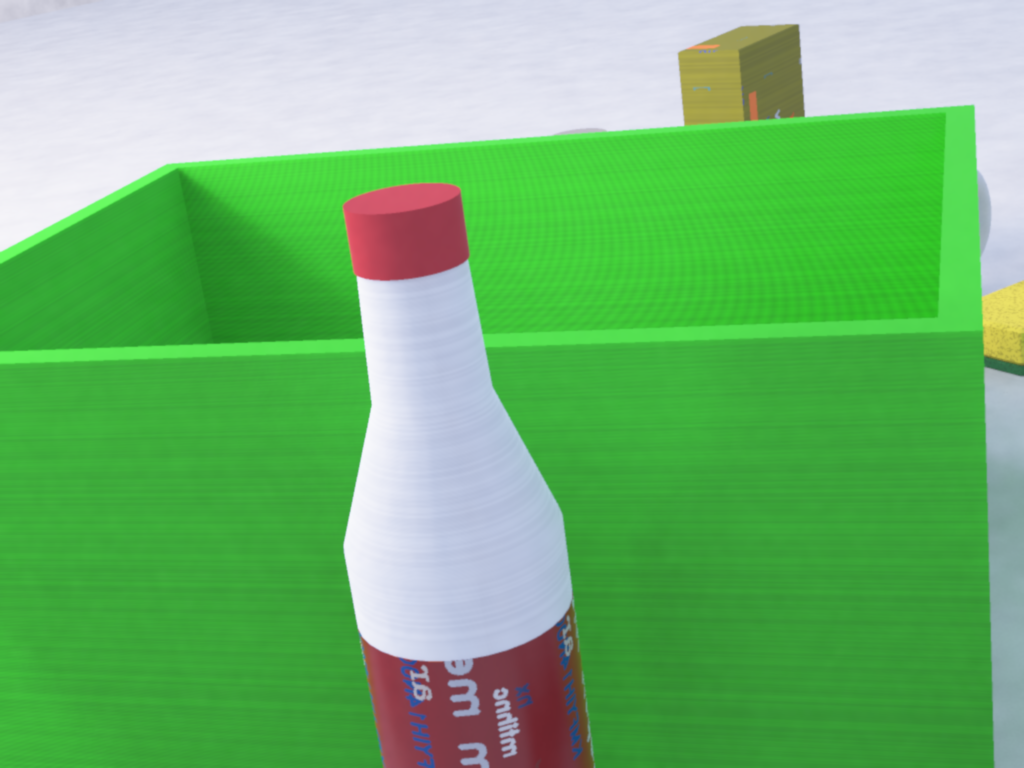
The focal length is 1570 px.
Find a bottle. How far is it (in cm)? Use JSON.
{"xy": [452, 518], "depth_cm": 39.9}
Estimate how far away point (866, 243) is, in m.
0.72
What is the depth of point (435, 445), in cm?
39.9
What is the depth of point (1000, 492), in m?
0.71
